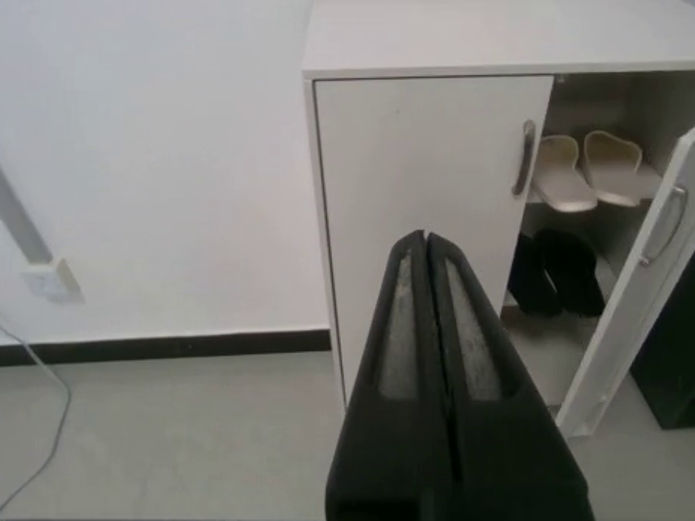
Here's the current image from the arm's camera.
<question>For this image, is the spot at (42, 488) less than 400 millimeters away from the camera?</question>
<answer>nope</answer>
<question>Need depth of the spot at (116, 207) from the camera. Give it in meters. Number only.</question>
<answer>0.806</answer>
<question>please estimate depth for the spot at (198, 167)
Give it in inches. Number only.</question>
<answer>29.9</answer>
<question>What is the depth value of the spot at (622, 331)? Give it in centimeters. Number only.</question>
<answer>61.6</answer>
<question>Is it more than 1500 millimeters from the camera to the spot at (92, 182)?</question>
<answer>nope</answer>
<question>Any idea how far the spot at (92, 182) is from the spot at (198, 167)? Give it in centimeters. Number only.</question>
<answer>16.5</answer>
